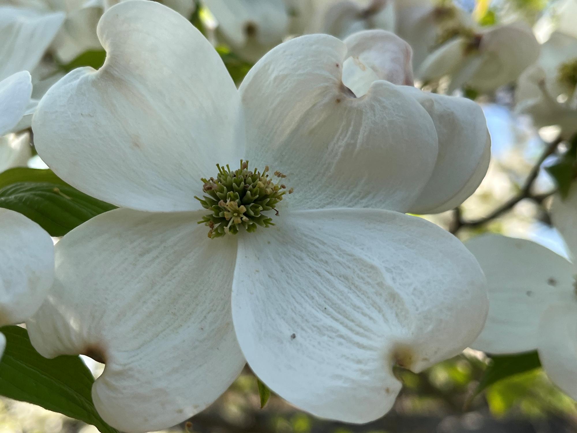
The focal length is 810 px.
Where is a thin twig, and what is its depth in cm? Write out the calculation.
Position in the image: (513, 200)
Endpoints: (453, 233), (561, 140)
Size in the image = √((561 − 453)² + (233 − 140)²) = 143 px
Actual size ≈ 4.1 cm
Distance = focal length × actual size / size in the image = 810 × 4.1 / 143 = 23.2 cm
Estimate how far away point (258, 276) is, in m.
0.135
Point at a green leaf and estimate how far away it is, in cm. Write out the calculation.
Position in the image: (505, 369)
Endpoints: (465, 403), (536, 352)
Size in the image = √((536 − 465)² + (403 − 352)²) = 87 px
Actual size ≈ 1.8 cm
Distance = focal length × actual size / size in the image = 810 × 1.8 / 87 = 16.8 cm
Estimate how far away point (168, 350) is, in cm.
12.8
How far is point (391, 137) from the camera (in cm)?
13.4
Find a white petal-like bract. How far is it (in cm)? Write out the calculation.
Position in the image: (353, 306)
Endpoints: (235, 325), (484, 285)
Size in the image = √((484 − 235)² + (325 − 285)²) = 252 px
Actual size ≈ 4.0 cm
Distance = focal length × actual size / size in the image = 810 × 4.0 / 252 = 12.9 cm
